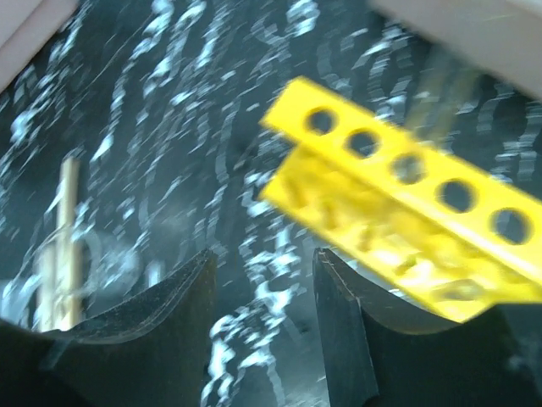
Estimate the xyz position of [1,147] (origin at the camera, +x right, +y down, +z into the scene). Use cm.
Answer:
(-32.1, -6.6, 43.1)

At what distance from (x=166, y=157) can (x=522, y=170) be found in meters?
0.32

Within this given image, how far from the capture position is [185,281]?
0.347ft

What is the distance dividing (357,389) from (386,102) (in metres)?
0.30

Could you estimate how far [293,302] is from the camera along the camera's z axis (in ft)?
1.00

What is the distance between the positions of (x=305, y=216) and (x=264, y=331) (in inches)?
3.99

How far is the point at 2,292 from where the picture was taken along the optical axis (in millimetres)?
376

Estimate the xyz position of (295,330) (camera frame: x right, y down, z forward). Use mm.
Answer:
(20, 104, 300)

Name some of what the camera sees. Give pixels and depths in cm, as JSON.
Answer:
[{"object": "yellow holed rack", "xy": [434, 203], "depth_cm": 21.2}]

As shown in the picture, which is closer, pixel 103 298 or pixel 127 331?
pixel 127 331

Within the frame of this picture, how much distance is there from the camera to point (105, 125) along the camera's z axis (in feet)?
1.32

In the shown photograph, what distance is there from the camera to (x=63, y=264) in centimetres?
35.7

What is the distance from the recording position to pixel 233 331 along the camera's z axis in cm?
31.1

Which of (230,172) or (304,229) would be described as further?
(230,172)

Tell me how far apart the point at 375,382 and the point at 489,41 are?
0.30 metres

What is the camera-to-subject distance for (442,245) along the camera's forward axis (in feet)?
0.91

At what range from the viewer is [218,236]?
33.7 cm

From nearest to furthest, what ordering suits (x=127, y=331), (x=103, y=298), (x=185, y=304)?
(x=127, y=331)
(x=185, y=304)
(x=103, y=298)
